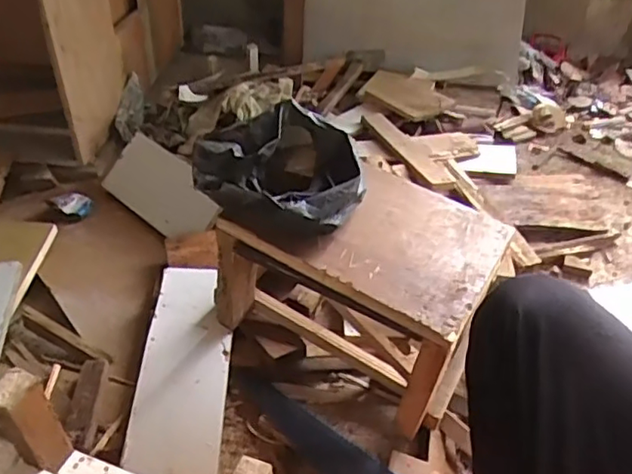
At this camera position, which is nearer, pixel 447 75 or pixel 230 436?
pixel 230 436

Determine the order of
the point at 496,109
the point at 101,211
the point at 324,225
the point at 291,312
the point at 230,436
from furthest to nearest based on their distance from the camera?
the point at 496,109
the point at 101,211
the point at 291,312
the point at 230,436
the point at 324,225

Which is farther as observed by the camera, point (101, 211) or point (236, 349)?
point (101, 211)

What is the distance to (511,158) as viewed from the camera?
1.41 m

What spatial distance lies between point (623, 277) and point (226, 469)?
2.635ft

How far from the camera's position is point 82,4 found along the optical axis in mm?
1194

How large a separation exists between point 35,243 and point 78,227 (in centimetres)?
9.8

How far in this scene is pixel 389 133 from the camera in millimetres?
1373

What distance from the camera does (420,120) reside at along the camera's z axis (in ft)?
4.72

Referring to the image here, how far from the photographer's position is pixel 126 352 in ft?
2.96

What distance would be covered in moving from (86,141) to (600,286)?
3.398 feet

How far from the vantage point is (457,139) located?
4.541ft

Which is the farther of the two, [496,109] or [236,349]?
[496,109]

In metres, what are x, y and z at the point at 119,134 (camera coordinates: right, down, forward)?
(-0.439, -0.229, 1.349)

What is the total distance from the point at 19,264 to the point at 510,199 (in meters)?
0.93

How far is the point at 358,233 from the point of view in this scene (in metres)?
0.75

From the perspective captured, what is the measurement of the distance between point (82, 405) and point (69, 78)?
675 millimetres

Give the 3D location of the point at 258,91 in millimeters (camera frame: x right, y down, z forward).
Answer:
(-125, -316, 1310)

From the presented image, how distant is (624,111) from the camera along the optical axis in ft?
5.43

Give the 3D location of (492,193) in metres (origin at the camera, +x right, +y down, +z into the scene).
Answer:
(0.364, -0.089, 1.246)

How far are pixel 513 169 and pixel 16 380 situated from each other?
116.2 cm

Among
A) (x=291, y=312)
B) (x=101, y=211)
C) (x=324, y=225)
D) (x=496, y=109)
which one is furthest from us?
(x=496, y=109)

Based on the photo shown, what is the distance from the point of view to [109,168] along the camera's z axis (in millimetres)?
1286
